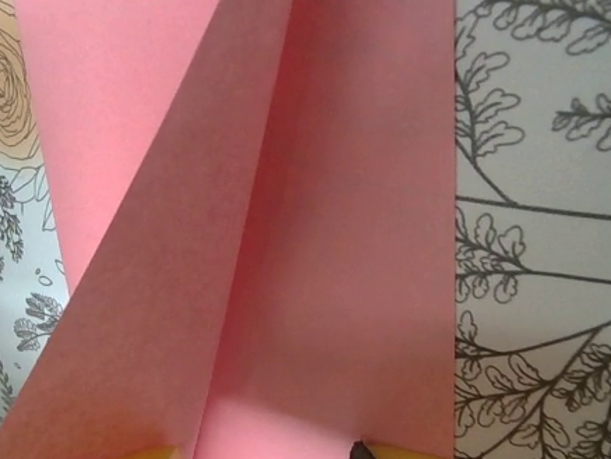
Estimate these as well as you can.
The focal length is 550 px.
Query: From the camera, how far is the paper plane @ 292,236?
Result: 0.088 m
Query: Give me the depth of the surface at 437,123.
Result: 0.072 m
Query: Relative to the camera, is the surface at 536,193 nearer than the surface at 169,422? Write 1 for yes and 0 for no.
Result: 1
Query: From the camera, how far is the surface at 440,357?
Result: 0.079 m
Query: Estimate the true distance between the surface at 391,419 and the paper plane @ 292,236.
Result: 0.033 m
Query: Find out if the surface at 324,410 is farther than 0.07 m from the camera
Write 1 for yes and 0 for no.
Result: 1
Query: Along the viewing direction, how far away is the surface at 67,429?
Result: 0.074 m
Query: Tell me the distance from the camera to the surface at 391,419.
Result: 0.085 m
